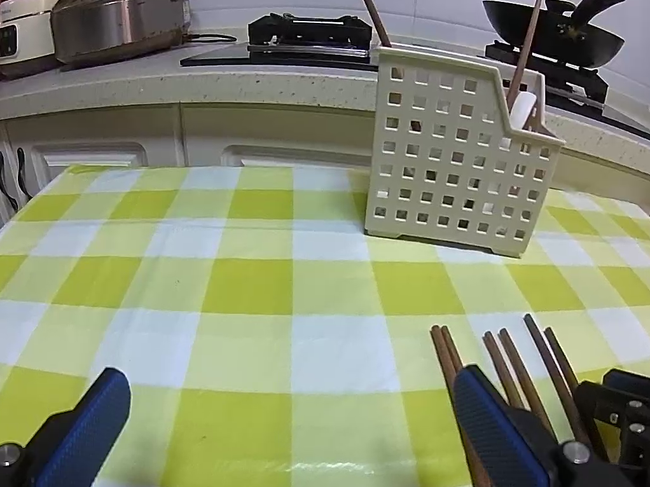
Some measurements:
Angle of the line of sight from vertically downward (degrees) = 57
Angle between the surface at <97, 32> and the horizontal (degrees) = 86
